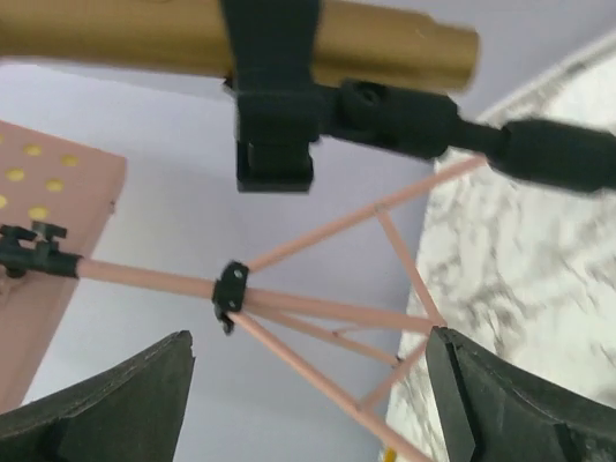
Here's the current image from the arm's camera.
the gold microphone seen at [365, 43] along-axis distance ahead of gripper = 7.8 cm
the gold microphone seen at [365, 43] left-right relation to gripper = Right
